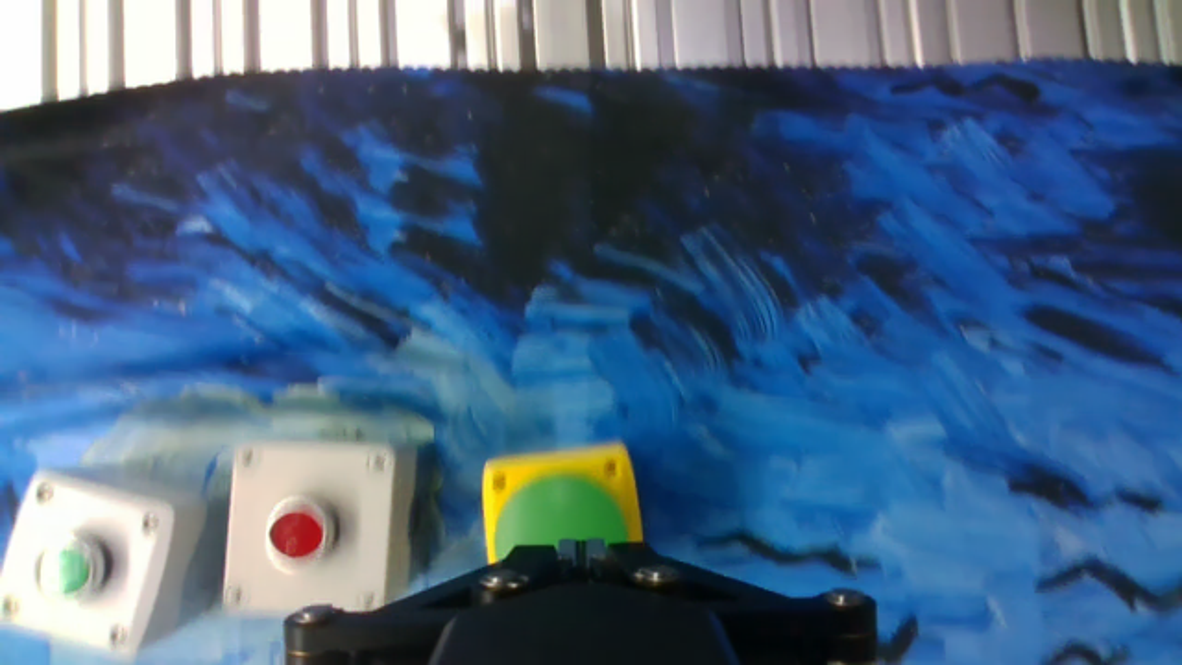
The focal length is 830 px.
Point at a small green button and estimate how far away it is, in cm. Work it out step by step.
Location: (560, 508)
Opposite edges: (497, 521), (616, 505)
Span in the image = sqrt((616 - 497)**2 + (521 - 505)**2) = 120 px
Real span ~ 5.2 cm
Depth = focal length * real span / span in the image = 830 * 5.2 / 120 = 36.0 cm
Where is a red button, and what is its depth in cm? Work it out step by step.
Location: (298, 529)
Opposite edges: (270, 534), (324, 534)
Span in the image = 324 - 270 = 54 px
Real span ~ 2.3 cm
Depth = focal length * real span / span in the image = 830 * 2.3 / 54 = 35.4 cm
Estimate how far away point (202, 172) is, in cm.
46.4
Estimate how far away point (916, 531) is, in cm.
43.5
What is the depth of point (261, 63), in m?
0.468
